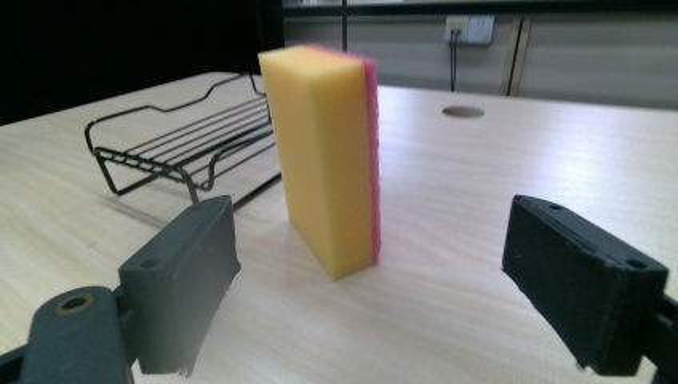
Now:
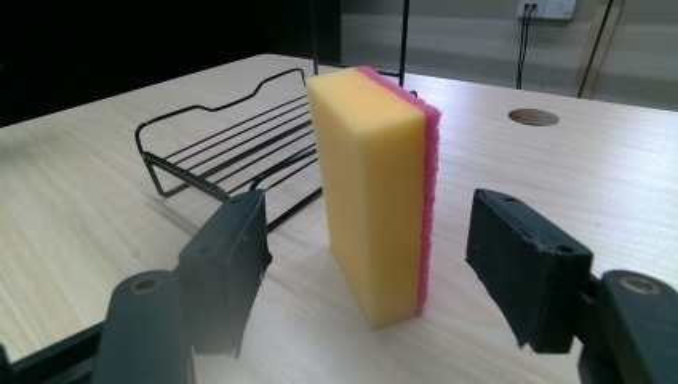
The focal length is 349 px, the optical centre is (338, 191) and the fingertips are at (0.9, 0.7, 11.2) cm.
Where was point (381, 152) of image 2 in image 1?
[330, 93]
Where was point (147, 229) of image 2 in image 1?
[102, 223]
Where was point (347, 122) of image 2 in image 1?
[298, 71]
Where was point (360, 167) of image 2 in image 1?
[313, 108]
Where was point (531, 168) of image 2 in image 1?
[466, 150]
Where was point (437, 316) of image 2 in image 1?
[391, 263]
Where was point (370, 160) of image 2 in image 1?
[321, 100]
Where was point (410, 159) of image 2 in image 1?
[355, 102]
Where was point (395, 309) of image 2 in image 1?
[354, 261]
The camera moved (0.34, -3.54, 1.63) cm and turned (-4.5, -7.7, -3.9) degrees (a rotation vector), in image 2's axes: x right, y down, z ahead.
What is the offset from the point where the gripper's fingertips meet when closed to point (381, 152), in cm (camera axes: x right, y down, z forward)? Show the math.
Same point in image 1: (330, 93)
Lens distortion: small
With the camera's turn undone = (330, 93) rotated by (4.5, 7.7, 3.9) degrees = (385, 63)
Parallax in y = 63 - 152 = -89 px
Pixels from centre = 63 - 191 = -128 px
Depth = (focal length * move down - pixels from centre * move ahead) / parallax = (349 * (-3.54) - (-128) * 1.63) / (-89) = (-1235.46 - (-208.64)) / (-89) = -1026.82 / (-89) = 11.5 cm
Right of the camera = (x - centre x) * depth / focal length = (381 - 338) * 11.5 / 349 = 1.4 cm
Down from the camera = (y - centre y) * depth / focal length = (152 - 191) * 11.5 / 349 = -1.3 cm
From the fingertips = (right, down, depth) - fingertips = (1.4, -1.3, 11.5) - (0.9, 0.7, 11.2) = (0.5, -2.0, 0.3) cm
Would closing now pinch that exact spot? maybe
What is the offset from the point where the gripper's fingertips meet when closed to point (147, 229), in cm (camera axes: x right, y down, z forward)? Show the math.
Same point in image 1: (102, 223)
Lens distortion: small
With the camera's turn undone = (102, 223) rotated by (4.5, 7.7, 3.9) degrees = (165, 181)
Parallax in y = 181 - 229 = -48 px
Pixels from centre = 181 - 191 = -10 px
Depth = (focal length * move down - pixels from centre * move ahead) / parallax = (349 * (-3.54) - (-10) * 1.63) / (-48) = (-1235.46 - (-16.3)) / (-48) = -1219.16 / (-48) = 25.4 cm
Right of the camera = (x - centre x) * depth / focal length = (147 - 338) * 25.4 / 349 = -13.9 cm
Down from the camera = (y - centre y) * depth / focal length = (229 - 191) * 25.4 / 349 = 2.8 cm
From the fingertips = (right, down, depth) - fingertips = (-13.9, 2.8, 25.4) - (0.9, 0.7, 11.2) = (-14.8, 2.1, 14.2) cm
Would closing now pinch that exact spot? no
